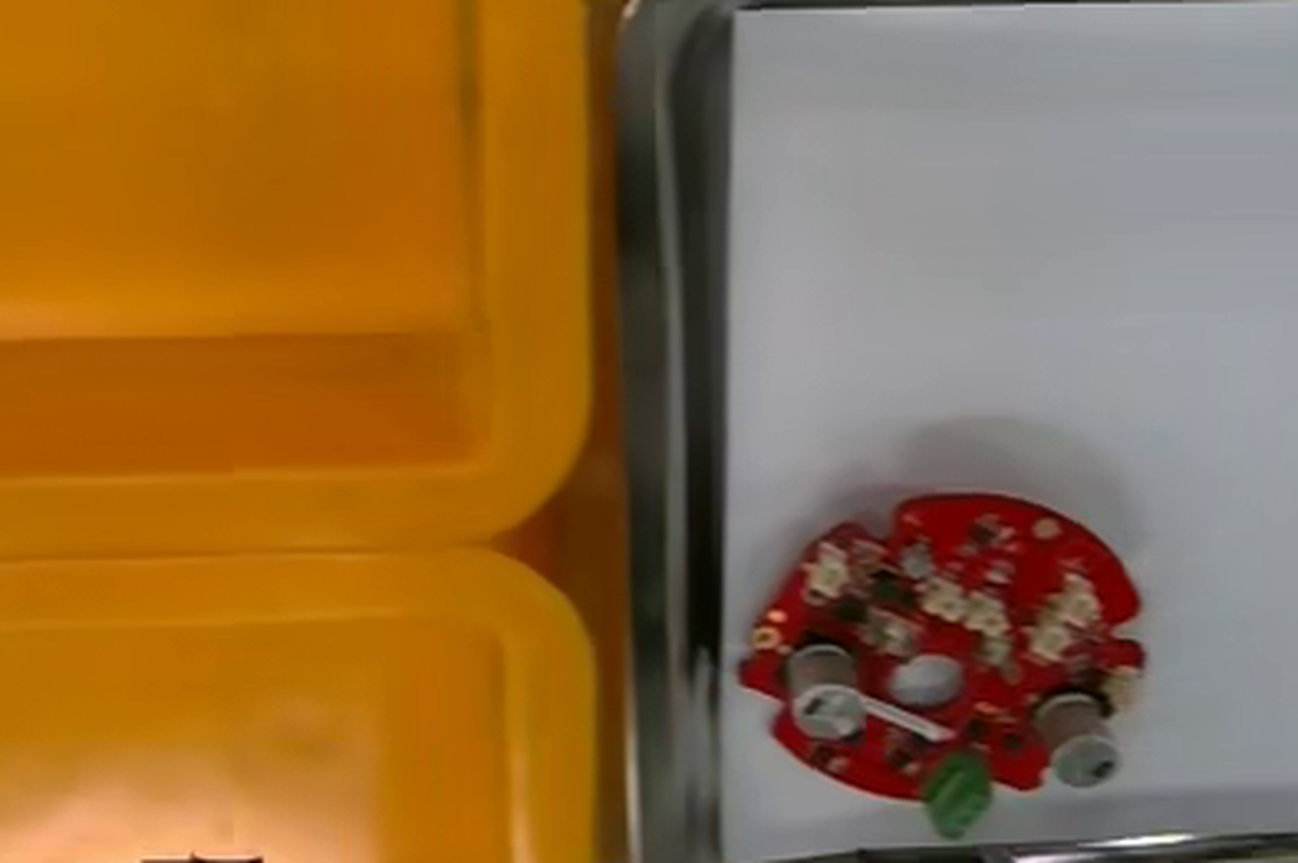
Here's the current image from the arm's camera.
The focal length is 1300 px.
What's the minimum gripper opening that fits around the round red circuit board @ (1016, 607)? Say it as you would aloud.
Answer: Nine centimetres
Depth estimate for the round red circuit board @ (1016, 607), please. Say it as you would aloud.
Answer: Thirty centimetres
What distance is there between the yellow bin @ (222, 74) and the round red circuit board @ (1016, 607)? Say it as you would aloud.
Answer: Twenty-one centimetres
